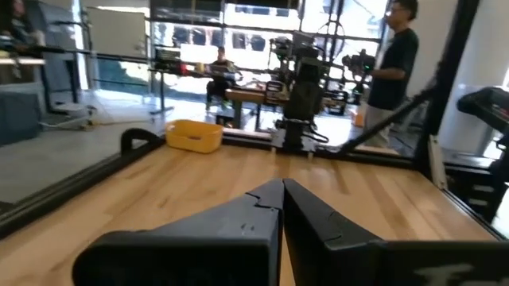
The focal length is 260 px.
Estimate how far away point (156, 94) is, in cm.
441.0
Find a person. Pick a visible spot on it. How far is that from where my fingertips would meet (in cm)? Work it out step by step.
Where the fingertips would meet: at (280, 190), depth ≈ 11.0 cm
Person: at (398, 56), depth ≈ 213.7 cm
Ahead = object depth - fingertip depth = 213.7 - 11.0 = 202.7 cm
Right of the fingertips ≈ 116.8 cm
Down from the fingertips ≈ -76.9 cm
Total distance = √(ahead² + right² + down²) = √(202.7² + 116.8² + (-76.9)²) = 246.3 cm
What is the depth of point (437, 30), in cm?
350.7
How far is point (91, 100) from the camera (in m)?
4.301
